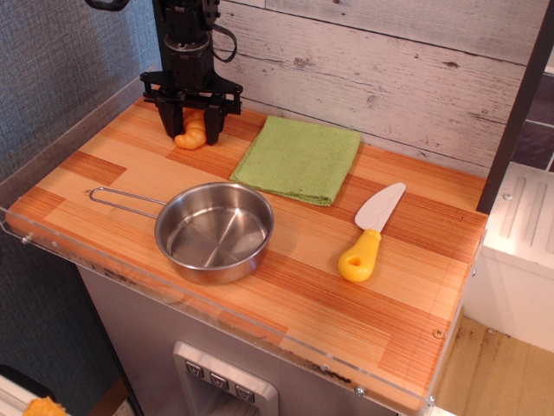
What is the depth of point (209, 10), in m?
0.481
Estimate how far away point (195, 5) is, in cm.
46.8
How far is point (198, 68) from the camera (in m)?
0.501
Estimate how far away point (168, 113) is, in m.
0.538
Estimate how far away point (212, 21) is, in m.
0.493
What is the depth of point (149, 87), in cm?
53.7
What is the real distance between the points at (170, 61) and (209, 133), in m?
0.084
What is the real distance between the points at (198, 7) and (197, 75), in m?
0.067
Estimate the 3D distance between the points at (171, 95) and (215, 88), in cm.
5.2
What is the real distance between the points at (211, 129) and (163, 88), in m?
0.063
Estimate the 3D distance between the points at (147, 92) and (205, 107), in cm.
6.6
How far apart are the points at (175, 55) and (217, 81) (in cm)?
5.8
